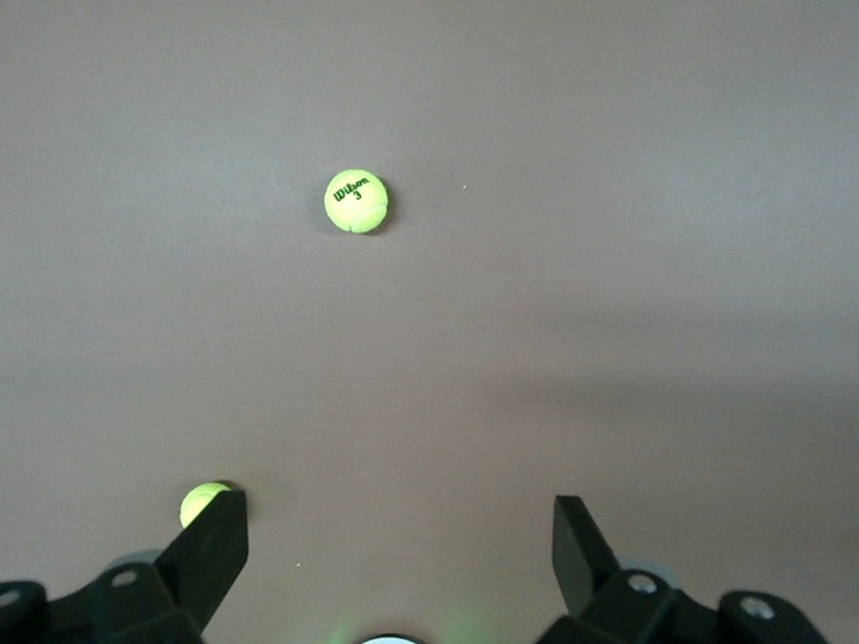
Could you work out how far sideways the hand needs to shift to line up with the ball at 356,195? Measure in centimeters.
7 cm to the left.

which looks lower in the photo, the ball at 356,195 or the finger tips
The finger tips.

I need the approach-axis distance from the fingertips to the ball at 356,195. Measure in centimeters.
40 cm.

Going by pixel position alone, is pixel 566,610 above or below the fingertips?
Below.

